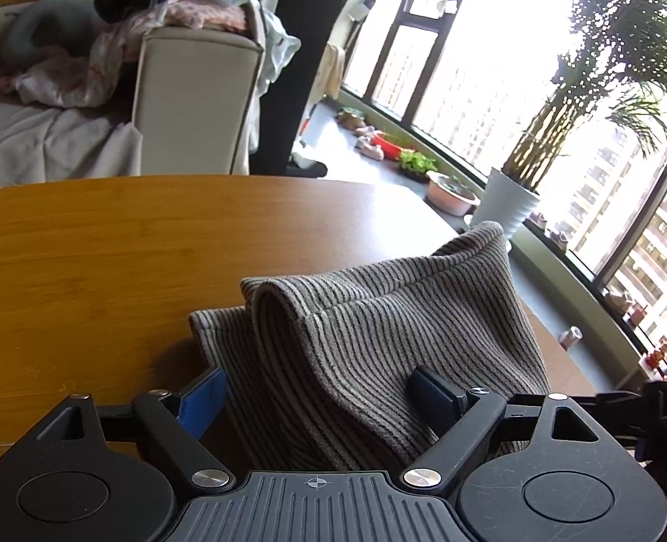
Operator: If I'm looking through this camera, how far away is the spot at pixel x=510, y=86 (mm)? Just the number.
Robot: 1999
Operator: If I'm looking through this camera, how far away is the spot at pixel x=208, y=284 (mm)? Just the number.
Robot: 243
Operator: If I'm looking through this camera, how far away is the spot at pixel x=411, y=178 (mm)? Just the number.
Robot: 2358
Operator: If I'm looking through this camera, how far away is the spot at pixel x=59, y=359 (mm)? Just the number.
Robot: 154
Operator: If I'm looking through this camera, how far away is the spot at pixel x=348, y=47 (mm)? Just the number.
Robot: 3417
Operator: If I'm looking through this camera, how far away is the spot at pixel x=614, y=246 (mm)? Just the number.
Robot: 1520
